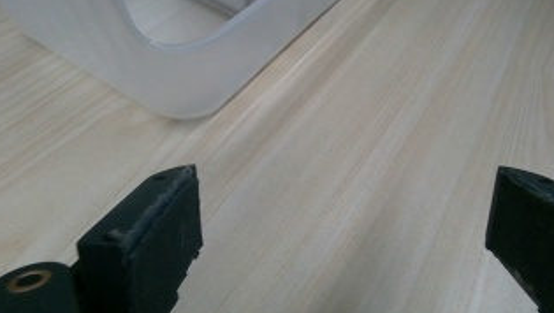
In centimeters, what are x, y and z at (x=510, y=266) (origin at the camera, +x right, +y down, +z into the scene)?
(5.5, 2.6, 8.4)

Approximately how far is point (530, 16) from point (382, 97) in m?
0.145

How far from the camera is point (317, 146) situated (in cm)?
18.1

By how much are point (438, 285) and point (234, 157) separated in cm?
10.2

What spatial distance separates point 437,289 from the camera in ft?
0.471

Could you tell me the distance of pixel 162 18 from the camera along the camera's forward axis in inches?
9.00

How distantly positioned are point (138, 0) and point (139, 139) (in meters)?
0.105

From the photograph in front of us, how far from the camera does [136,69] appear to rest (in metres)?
0.155

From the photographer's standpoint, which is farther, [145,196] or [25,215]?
[25,215]

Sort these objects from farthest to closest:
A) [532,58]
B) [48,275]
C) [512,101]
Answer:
1. [532,58]
2. [512,101]
3. [48,275]

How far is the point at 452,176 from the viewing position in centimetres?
17.4

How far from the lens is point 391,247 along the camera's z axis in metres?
0.153

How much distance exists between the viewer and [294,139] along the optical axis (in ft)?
0.600

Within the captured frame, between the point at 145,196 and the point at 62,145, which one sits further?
the point at 62,145

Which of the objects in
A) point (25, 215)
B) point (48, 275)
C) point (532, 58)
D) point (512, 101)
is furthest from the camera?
point (532, 58)

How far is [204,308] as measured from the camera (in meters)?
0.139

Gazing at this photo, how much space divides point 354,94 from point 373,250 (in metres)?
0.087

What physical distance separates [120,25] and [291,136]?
0.279 ft

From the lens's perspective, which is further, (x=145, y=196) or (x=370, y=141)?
(x=370, y=141)

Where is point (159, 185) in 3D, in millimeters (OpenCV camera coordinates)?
(-25, 6, 83)

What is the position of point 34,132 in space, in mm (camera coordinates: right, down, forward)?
(-108, -10, 180)

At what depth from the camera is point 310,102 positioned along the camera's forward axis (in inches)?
7.74

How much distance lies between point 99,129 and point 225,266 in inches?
3.52
